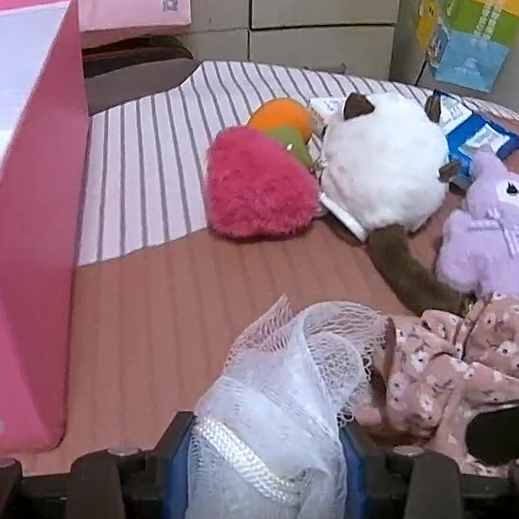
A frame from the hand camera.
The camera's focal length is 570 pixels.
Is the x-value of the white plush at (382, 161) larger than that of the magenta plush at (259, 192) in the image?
yes
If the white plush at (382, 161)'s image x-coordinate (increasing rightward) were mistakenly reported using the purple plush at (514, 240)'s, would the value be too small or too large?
too large
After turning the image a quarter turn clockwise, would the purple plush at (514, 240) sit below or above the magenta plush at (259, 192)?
below
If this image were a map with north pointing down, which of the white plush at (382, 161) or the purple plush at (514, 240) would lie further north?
the purple plush
